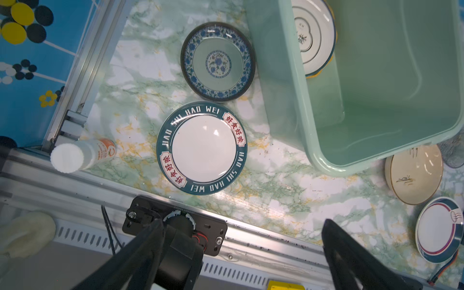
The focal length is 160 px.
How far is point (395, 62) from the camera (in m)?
0.287
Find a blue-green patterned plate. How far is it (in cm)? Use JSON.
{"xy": [217, 61], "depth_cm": 34.7}
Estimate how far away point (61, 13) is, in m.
0.279
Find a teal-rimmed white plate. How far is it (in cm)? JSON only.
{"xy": [201, 148], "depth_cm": 35.2}
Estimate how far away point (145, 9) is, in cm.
31.9
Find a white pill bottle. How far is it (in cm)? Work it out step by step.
Location: (80, 155)
Edge pixels: (79, 140), (86, 168)
Size in pixels = √((86 − 79)² + (168 − 140)²) = 29 px
Actual size ≈ 4.2 cm
Distance from the camera = focal length × actual size / size in pixels = 160 × 4.2 / 29 = 23.2 cm
